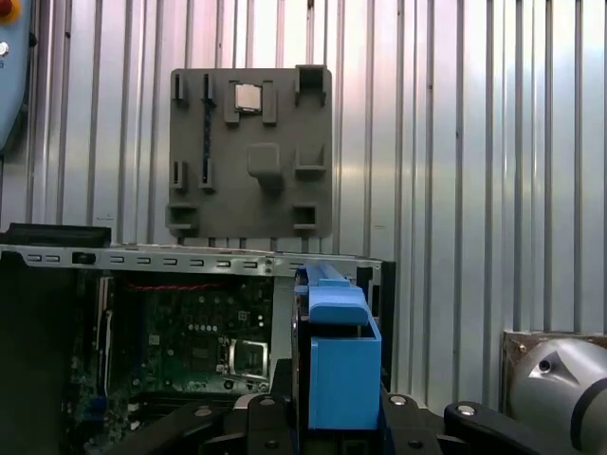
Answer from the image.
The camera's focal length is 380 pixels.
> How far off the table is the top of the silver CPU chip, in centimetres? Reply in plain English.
It reaches 2.1 centimeters.
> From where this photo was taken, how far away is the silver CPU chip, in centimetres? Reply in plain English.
It's roughly 47.5 centimeters from the lens.
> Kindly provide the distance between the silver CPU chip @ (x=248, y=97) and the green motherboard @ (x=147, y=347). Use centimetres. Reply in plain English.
roughly 33.6 centimeters
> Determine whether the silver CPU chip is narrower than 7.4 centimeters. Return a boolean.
true
